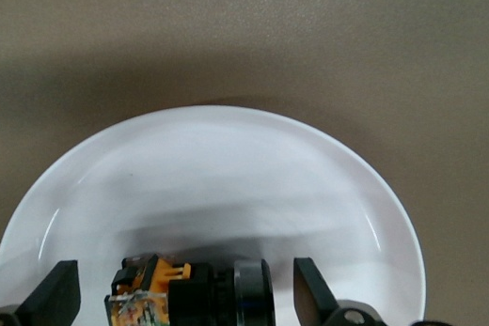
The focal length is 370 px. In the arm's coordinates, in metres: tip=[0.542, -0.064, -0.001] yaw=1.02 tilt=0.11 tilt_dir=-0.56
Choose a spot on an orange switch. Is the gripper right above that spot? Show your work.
Orange switch: at (190, 305)
Going straight down, the gripper lands at: (185, 265)
Error right in the picture: about 0.003 m
Error up in the picture: about -0.006 m
Picture right, in the arm's axes = (cos(yaw), sin(yaw)) = (cos(1.02), sin(1.02)) = (0.523, 0.852)
Picture up, in the arm's axes = (-sin(yaw), cos(yaw)) = (-0.852, 0.523)
Move = error right * picture right + error up * picture up = 0.003 * (0.523, 0.852) + (-0.006) * (-0.852, 0.523) = (0.007, -0.001) m
Target = tip + move = (0.542, -0.064) + (0.007, -0.001) = (0.549, -0.065) m
Length of the move = sqrt(0.007^2 + (-0.001)^2) = 0.007 m
Lined up (within 0.02 m)? 0.007 < 0.02, so yes
